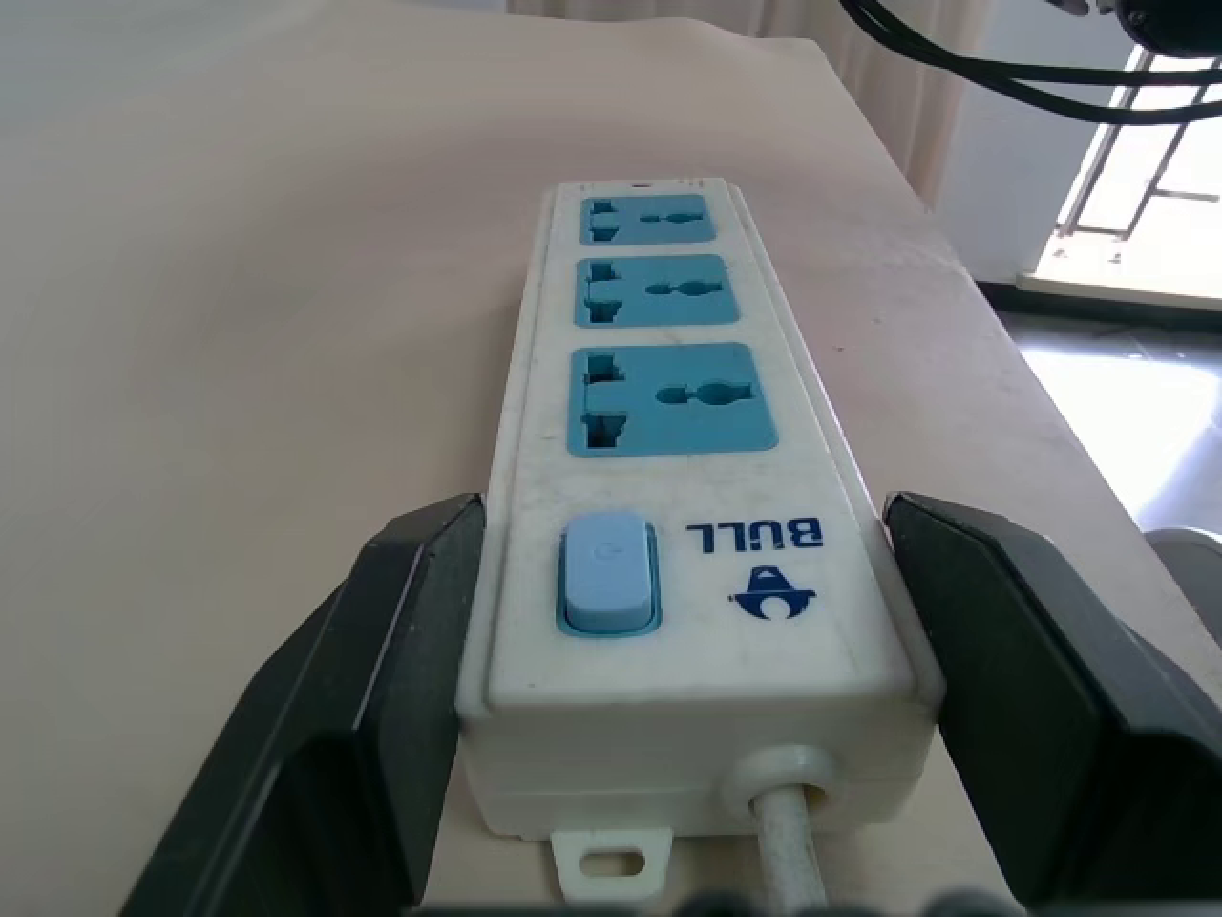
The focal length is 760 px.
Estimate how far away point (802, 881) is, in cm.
8.4
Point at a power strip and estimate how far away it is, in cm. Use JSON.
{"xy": [697, 640], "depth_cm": 8.9}
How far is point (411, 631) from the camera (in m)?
0.072
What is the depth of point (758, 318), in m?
0.154
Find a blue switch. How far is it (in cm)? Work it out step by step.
Pixel: (608, 554)
Edge pixels: (560, 574), (655, 574)
Apparent span = 655 - 560 = 95 px
True span ≈ 1.2 cm
Depth = focal length · true span / apparent span = 760 · 1.2 / 95 = 9.6 cm
